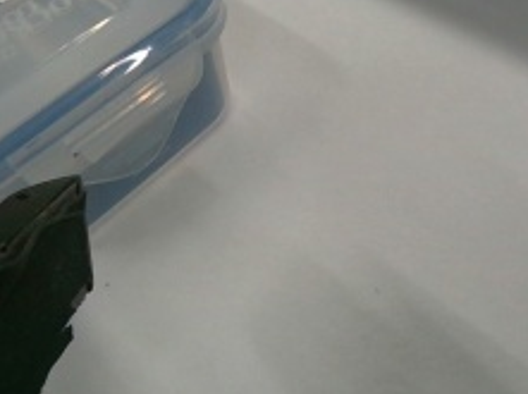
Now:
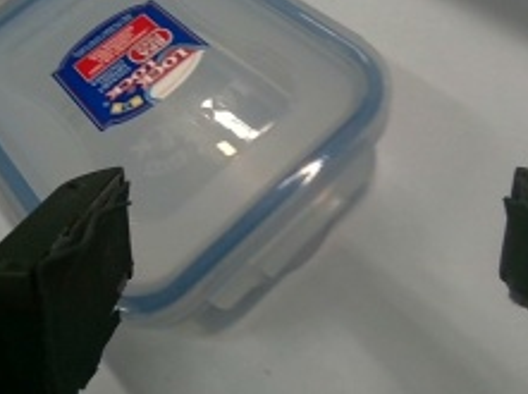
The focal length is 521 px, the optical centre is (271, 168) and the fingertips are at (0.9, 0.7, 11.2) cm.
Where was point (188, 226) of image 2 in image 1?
[7, 109]
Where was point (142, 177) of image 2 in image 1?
out of view
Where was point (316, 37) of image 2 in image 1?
out of view
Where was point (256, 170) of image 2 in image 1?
[84, 60]
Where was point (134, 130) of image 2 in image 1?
out of view
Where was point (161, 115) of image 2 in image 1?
out of view
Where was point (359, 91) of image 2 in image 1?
out of view
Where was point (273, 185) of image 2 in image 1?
[97, 71]
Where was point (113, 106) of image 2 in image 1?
out of view
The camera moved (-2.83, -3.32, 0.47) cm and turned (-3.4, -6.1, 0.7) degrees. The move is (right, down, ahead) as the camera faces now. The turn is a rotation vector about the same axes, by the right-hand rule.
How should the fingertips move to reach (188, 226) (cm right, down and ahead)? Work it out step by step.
Match in image 1: (7, 109)
Lens distortion: small
With the camera's turn undone = (7, 109) rotated by (3.4, 6.1, -0.7) degrees = (71, 84)
Disparity in y = 84 - 226 = -142 px
Pixels from centre = 84 - 168 = -84 px
Depth = (focal length * move down - pixels from centre * move ahead) / disparity = (521 * (-3.32) - (-84) * 0.47) / (-142) = (-1729.72 - (-39.48)) / (-142) = -1690.24 / (-142) = 11.9 cm
Right of the camera = (x - centre x) * depth / focal length = (188 - 271) * 11.9 / 521 = -1.9 cm
Down from the camera = (y - centre y) * depth / focal length = (226 - 168) * 11.9 / 521 = 1.3 cm
Offset = (right, down, depth) - fingertips = (-1.9, 1.3, 11.9) - (0.9, 0.7, 11.2) = (-2.8, 0.6, 0.7) cm
Between the fingers? maybe
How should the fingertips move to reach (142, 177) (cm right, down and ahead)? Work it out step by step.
Match in image 1: out of view, so can't triangulate
Depth ~ 12.5 cm
Right of the camera = (x - centre x) * depth / focal length = (142 - 271) * 12.5 / 521 = -3.1 cm
Down from the camera = (y - centre y) * depth / focal length = (177 - 168) * 12.5 / 521 = 0.2 cm
Offset = (right, down, depth) - fingertips = (-3.1, 0.2, 12.5) - (0.9, 0.7, 11.2) = (-4.0, -0.5, 1.3) cm
Between the fingers? maybe
